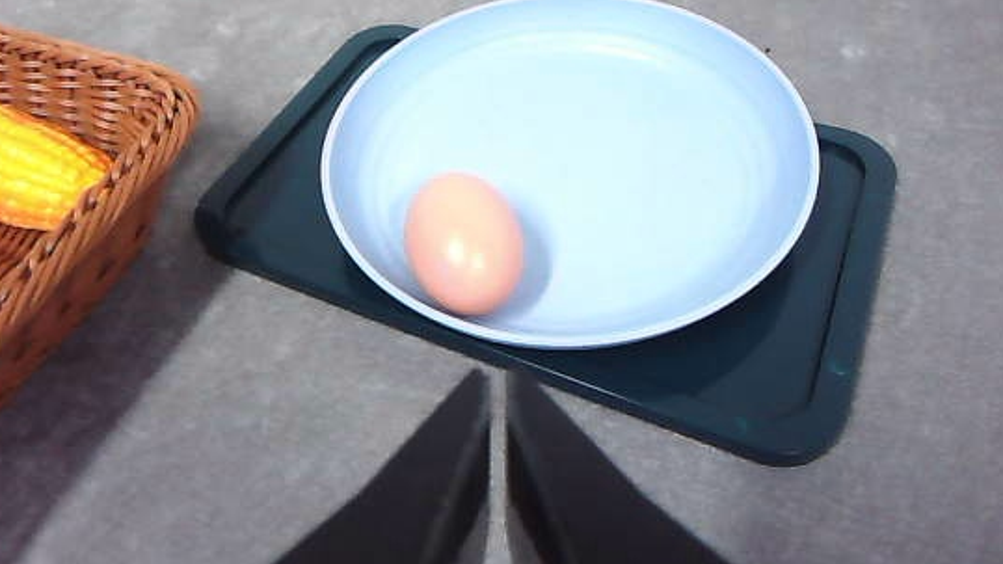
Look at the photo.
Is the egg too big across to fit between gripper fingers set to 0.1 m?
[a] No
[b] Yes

a

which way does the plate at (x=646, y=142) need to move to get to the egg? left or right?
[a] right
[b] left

b

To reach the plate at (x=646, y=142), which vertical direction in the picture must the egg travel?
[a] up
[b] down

a

